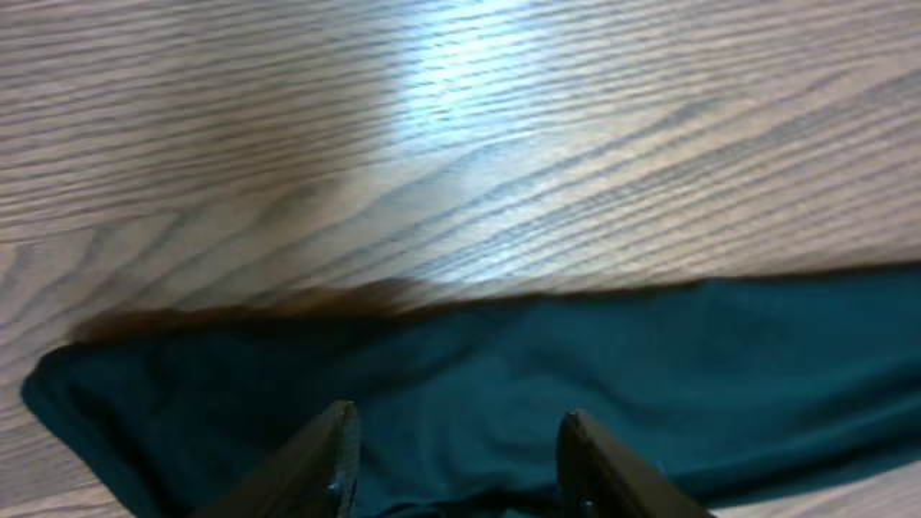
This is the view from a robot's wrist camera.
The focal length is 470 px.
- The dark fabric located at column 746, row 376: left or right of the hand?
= right
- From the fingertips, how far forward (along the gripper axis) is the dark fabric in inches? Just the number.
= 5
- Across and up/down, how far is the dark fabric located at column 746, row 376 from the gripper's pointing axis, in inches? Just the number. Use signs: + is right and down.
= (6, 4)
